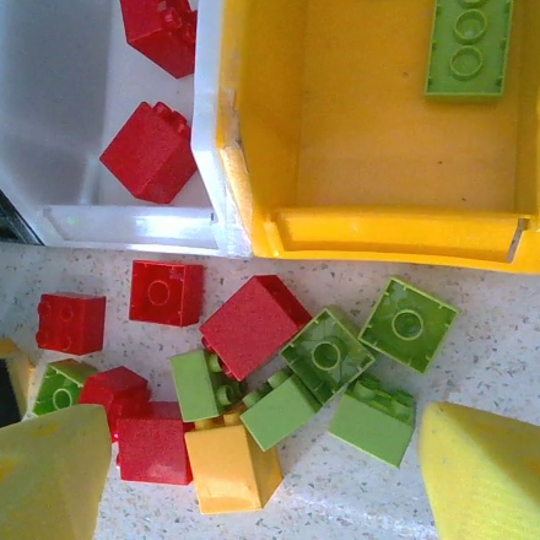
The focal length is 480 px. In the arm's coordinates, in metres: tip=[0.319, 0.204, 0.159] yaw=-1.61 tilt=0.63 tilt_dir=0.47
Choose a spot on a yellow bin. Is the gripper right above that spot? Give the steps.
Yellow bin: at (377, 135)
Going straight down, the gripper lands at: (358, 349)
Gap right in the image ≈ 0.009 m
Gap up in the image ≈ 0.098 m
Image right, in the arm's axes = (cos(yaw), sin(yaw)) = (cos(-1.61), sin(-1.61)) = (-0.039, -0.999)
Image up, in the arm's axes = (-sin(yaw), cos(yaw)) = (0.999, -0.039)
Move = gap right × image right + gap up × image up = 0.009 × (-0.039, -0.999) + 0.098 × (0.999, -0.039) = (0.098, -0.013) m
New position = tip + move = (0.319, 0.204) + (0.098, -0.013) = (0.417, 0.191) m
Length of the move = √(0.098² + (-0.013)²) = 0.099 m
Lined up (within 0.02 m)? 0.099 ≥ 0.02, so no
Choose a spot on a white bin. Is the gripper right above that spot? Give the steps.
White bin: at (47, 74)
Going straight down, the gripper lands at: (358, 349)
Gap right in the image ≈ -0.146 m
Gap up in the image ≈ 0.136 m
Image right, in the arm's axes = (cos(yaw), sin(yaw)) = (cos(-1.61), sin(-1.61)) = (-0.039, -0.999)
Image up, in the arm's axes = (-sin(yaw), cos(yaw)) = (0.999, -0.039)
Move = gap right × image right + gap up × image up = -0.146 × (-0.039, -0.999) + 0.136 × (0.999, -0.039) = (0.142, 0.141) m
New position = tip + move = (0.319, 0.204) + (0.142, 0.141) = (0.461, 0.345) m
Length of the move = √(0.142² + 0.141²) = 0.200 m
Lined up (within 0.02 m)? 0.200 ≥ 0.02, so no
